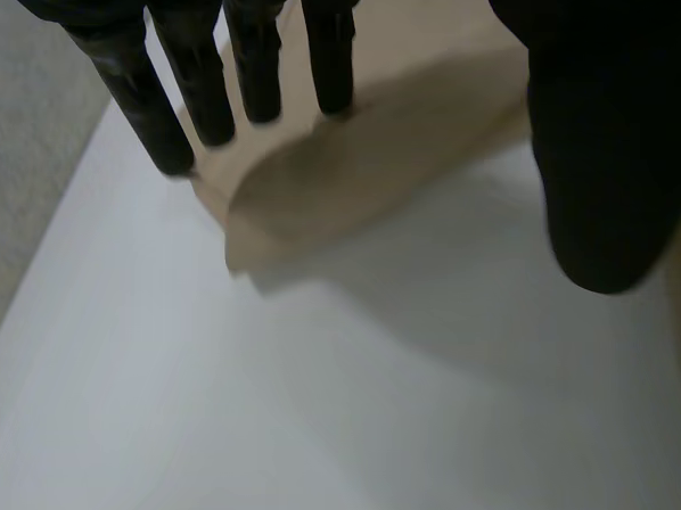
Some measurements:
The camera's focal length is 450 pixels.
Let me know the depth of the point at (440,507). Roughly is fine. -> It's about 13 centimetres away.
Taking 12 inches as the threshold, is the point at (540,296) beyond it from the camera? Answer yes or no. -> No
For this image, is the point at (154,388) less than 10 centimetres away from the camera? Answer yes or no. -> No
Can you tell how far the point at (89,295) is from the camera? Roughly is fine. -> Roughly 36 centimetres.
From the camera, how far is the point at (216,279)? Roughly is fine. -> It's about 24 centimetres away.
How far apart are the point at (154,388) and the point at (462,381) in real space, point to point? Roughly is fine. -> It comes to 19 centimetres.
